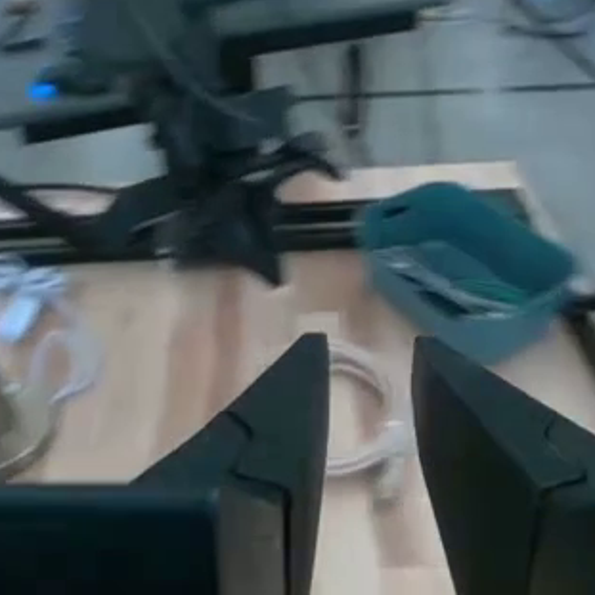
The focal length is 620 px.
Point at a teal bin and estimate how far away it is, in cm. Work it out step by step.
Location: (471, 276)
Edge pixels: (368, 205), (547, 326)
Size in pixels = sqrt((547 - 368)**2 + (326 - 205)**2) = 216 px
Real size ~ 21.7 cm
Depth = focal length * real size / size in pixels = 620 * 21.7 / 216 = 62.3 cm
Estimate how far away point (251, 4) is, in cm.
102.3
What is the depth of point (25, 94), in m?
0.93
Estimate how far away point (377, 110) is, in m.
3.07
